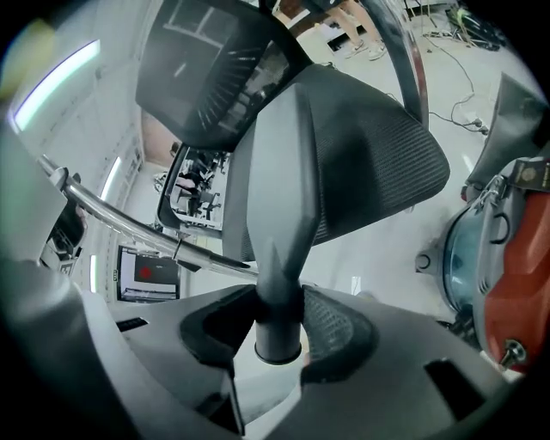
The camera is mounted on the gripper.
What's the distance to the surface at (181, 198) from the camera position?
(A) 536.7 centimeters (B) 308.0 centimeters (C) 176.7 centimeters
C
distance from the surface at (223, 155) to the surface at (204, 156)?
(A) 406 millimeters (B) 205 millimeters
A
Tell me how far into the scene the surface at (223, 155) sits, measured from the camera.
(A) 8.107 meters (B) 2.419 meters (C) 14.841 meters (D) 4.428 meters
B
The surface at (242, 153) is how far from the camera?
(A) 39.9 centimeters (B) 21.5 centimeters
A
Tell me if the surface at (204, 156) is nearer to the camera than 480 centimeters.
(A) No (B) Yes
B
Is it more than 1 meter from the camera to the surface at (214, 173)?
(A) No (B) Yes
B
